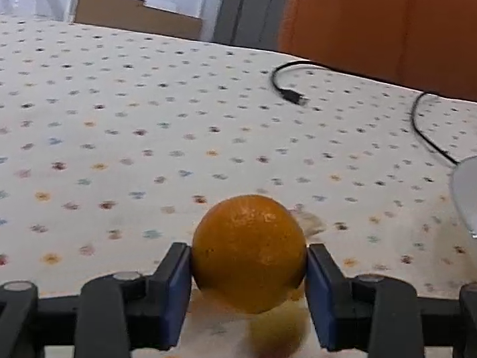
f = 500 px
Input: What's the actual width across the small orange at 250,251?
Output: 3.4 centimeters
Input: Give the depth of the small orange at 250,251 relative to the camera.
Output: 13.6 centimeters
